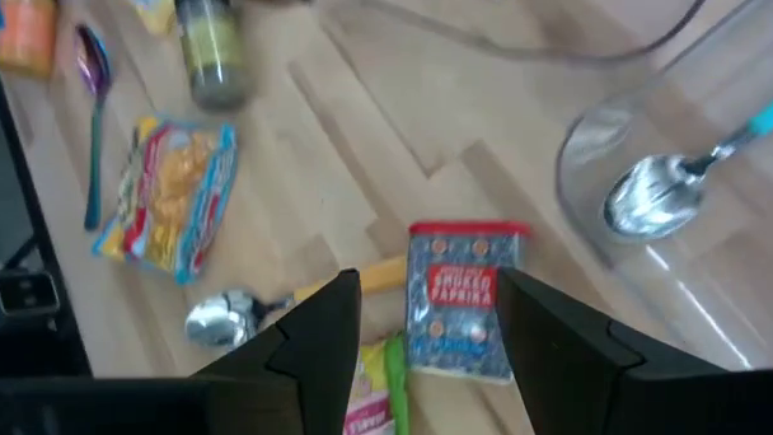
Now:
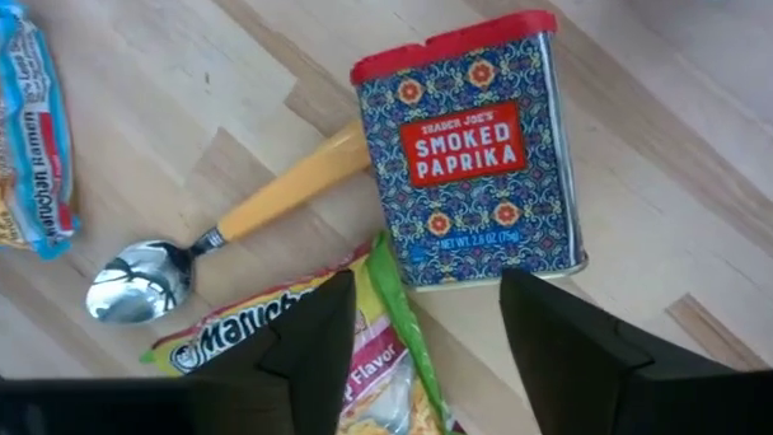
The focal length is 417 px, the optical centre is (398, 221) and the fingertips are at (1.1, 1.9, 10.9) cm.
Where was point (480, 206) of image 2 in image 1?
[463, 325]
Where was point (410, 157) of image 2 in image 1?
[430, 283]
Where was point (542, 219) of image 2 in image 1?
[498, 343]
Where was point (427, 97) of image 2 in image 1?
[448, 252]
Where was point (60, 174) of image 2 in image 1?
[208, 232]
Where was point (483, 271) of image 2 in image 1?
[456, 366]
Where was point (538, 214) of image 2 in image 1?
[496, 340]
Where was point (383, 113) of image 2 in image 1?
[421, 254]
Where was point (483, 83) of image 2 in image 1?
[481, 252]
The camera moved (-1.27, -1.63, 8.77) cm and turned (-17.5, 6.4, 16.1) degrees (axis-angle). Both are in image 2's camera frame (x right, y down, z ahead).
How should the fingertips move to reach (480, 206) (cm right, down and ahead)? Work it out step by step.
In image 1: (463, 325)
Lens distortion: small
With the camera's turn undone = (463, 325) rotated by (17.5, -6.4, -16.1) degrees = (423, 182)
Shift in x = 423 - 480 = -57 px
Pixels from centre = 423 - 398 = 25 px
Depth = (focal length * move right - pixels from centre * move ahead) / shift = (417 * (-1.27) - 25 * 8.77) / (-57) = (-529.59 - 219.25) / (-57) = -748.84 / (-57) = 13.1 cm
Right of the camera = (x - centre x) * depth / focal length = (480 - 398) * 13.1 / 417 = 2.6 cm
Down from the camera = (y - centre y) * depth / focal length = (206 - 221) * 13.1 / 417 = -0.5 cm
From the fingertips = (right, down, depth) - fingertips = (2.6, -0.5, 13.1) - (1.1, 1.9, 10.9) = (1.5, -2.4, 2.2) cm
Would closing now pinch that exact spot? no
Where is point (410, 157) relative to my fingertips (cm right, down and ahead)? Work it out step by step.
In image 1: (430, 283)
Lens distortion: small
With the camera's turn undone = (430, 283) rotated by (17.5, -6.4, -16.1) degrees = (382, 151)
Shift in x = 382 - 410 = -28 px
Pixels from centre = 382 - 398 = -16 px
Depth = (focal length * move right - pixels from centre * move ahead) / shift = (417 * (-1.27) - (-16) * 8.77) / (-28) = (-529.59 - (-140.32)) / (-28) = -389.27 / (-28) = 13.9 cm
Right of the camera = (x - centre x) * depth / focal length = (410 - 398) * 13.9 / 417 = 0.4 cm
Down from the camera = (y - centre y) * depth / focal length = (157 - 221) * 13.9 / 417 = -2.1 cm
From the fingertips = (right, down, depth) - fingertips = (0.4, -2.1, 13.9) - (1.1, 1.9, 10.9) = (-0.7, -4.0, 3.0) cm
Would closing now pinch that exact spot? no
